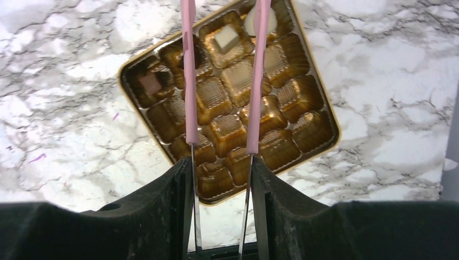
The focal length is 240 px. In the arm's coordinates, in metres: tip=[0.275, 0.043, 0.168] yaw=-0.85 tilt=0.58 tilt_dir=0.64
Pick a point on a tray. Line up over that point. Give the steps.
Tray: at (300, 131)
Spot straight below the gripper: (220, 112)
Gap right in the image ≈ 0.099 m
Gap up in the image ≈ -0.025 m
Image right, in the arm's axes = (cos(yaw), sin(yaw)) = (cos(-0.85), sin(-0.85)) = (0.660, -0.751)
Image up, in the arm's axes = (-sin(yaw), cos(yaw)) = (0.751, 0.660)
Move = gap right × image right + gap up × image up = 0.099 × (0.660, -0.751) + (-0.025) × (0.751, 0.660) = (0.047, -0.091) m
Target = tip + move = (0.275, 0.043) + (0.047, -0.091) = (0.322, -0.048) m
Length of the move = √(0.047² + (-0.091)²) = 0.102 m
Lined up to begin with (within 0.02 m)? 0.102 ≥ 0.02, so no
